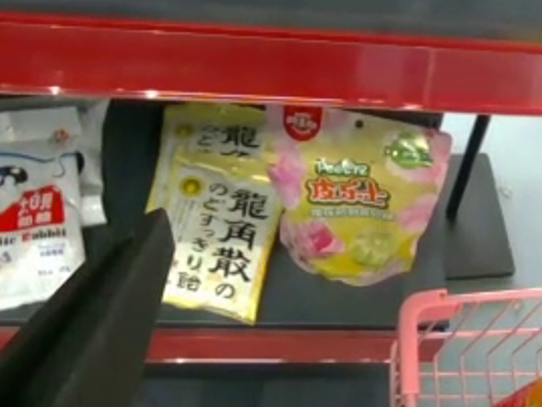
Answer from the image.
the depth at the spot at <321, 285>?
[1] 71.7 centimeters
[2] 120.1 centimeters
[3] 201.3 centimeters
1
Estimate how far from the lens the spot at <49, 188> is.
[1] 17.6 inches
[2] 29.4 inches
2
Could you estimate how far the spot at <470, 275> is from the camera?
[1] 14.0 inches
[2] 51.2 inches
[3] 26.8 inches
2
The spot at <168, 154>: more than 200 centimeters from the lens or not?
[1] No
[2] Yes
1
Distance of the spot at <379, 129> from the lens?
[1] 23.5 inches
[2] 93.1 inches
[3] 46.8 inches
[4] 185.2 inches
1
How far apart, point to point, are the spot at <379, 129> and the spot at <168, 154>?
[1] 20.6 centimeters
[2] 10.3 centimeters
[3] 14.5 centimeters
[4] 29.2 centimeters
4
